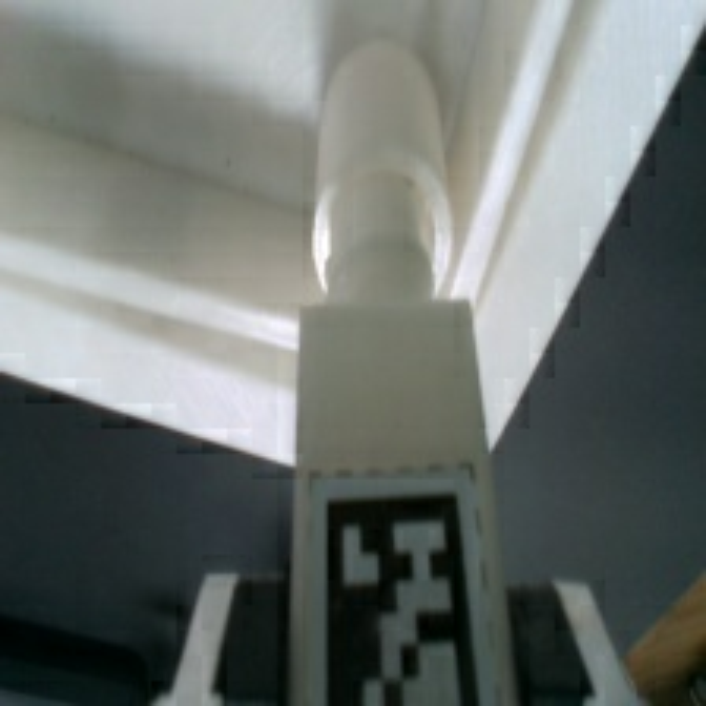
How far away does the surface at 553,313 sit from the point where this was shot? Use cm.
12.8 centimetres.
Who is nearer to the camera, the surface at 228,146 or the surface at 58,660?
The surface at 228,146.
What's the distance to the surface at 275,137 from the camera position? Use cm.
13.8 centimetres.
